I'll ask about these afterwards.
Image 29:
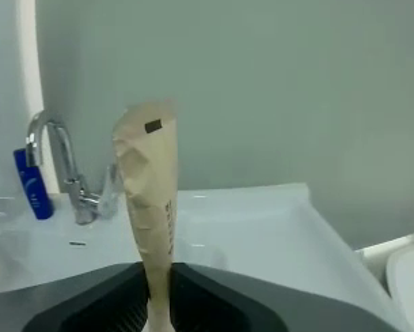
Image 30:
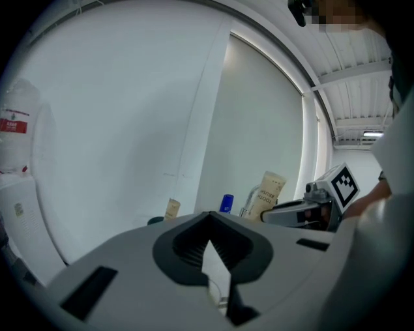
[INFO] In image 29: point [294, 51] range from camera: 498 mm
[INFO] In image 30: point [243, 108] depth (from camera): 632 mm
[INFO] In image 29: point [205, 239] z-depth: 408 mm
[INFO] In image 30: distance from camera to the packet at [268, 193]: 164 mm
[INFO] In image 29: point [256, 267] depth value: 361 mm
